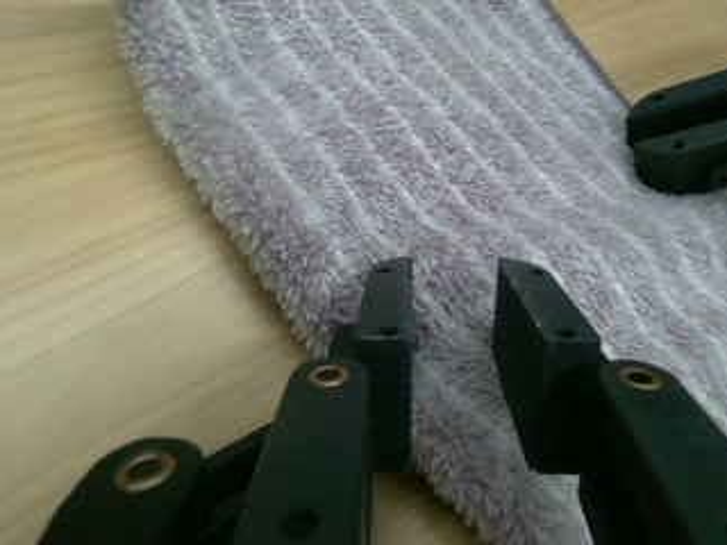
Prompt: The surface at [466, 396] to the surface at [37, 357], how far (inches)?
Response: 3.2 inches.

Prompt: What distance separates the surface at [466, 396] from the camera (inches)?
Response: 3.6 inches.

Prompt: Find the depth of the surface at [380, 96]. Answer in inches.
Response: 5.0 inches.

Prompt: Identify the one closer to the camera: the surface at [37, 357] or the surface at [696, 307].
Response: The surface at [37, 357].

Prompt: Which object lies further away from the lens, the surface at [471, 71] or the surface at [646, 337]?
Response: The surface at [471, 71].

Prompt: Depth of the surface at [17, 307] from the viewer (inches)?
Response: 4.0 inches.

